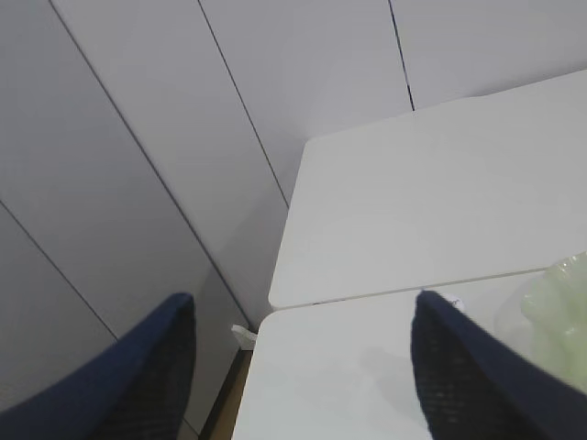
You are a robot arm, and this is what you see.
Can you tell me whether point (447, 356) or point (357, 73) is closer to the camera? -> point (447, 356)
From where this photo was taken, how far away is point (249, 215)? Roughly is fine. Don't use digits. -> one hundred thirty-five centimetres
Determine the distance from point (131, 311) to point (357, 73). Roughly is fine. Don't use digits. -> eighty-one centimetres
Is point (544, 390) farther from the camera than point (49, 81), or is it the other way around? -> point (49, 81)
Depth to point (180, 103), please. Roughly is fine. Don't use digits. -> one hundred sixteen centimetres
